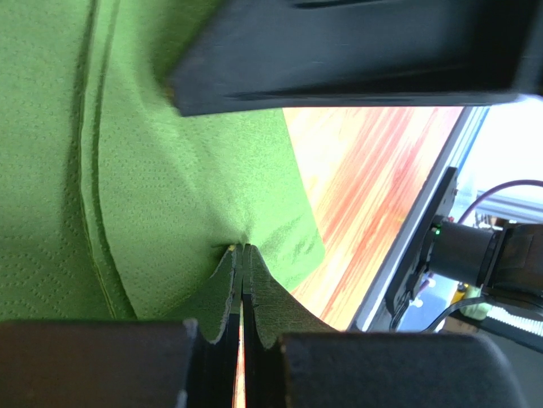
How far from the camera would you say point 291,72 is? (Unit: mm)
It's roughly 85 mm from the lens.

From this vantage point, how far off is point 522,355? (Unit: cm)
Its depth is about 362 cm.

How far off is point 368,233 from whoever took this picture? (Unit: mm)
The camera is 291 mm from point 368,233.

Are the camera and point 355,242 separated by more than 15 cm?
Yes

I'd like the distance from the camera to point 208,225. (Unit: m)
Estimated at 0.13 m.

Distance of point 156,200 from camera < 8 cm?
No

